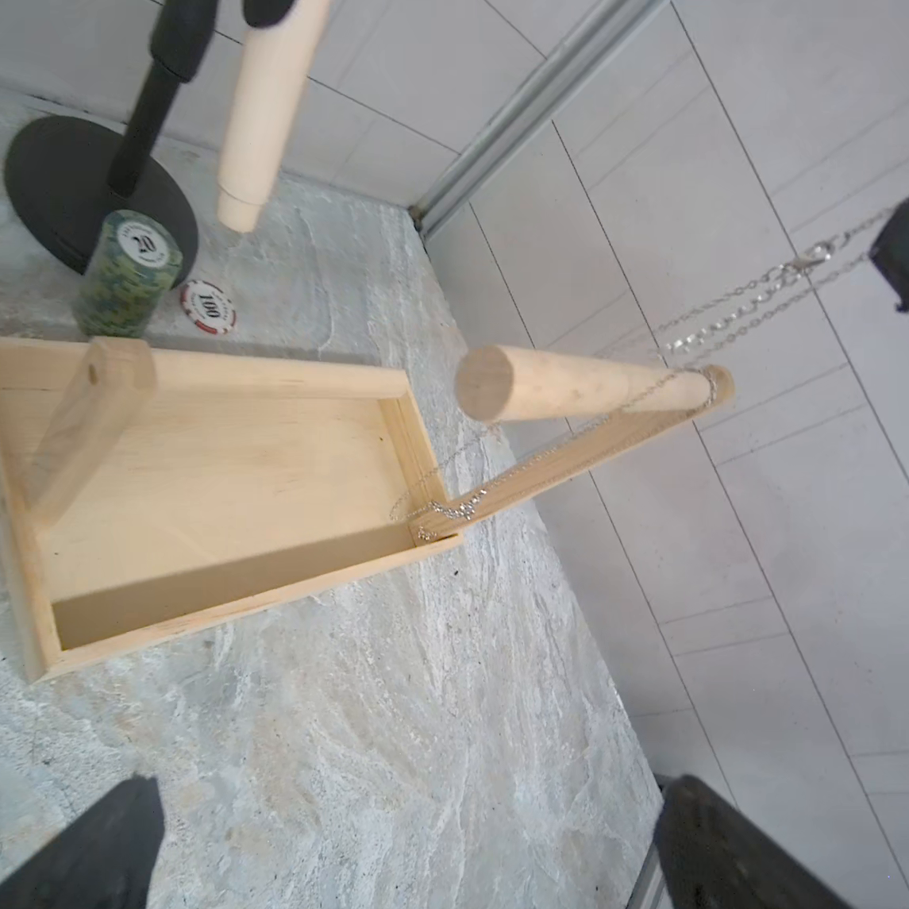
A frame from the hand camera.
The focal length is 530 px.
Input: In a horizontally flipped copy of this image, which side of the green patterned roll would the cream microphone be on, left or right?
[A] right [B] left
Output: [B]
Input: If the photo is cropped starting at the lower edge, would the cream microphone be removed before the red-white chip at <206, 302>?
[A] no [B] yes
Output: [A]
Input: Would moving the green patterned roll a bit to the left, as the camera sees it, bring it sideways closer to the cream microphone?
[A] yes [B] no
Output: [B]
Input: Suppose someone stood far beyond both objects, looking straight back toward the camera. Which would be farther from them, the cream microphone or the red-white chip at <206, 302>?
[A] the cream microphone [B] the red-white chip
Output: [A]
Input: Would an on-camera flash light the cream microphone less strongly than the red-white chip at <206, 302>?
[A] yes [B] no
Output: [B]
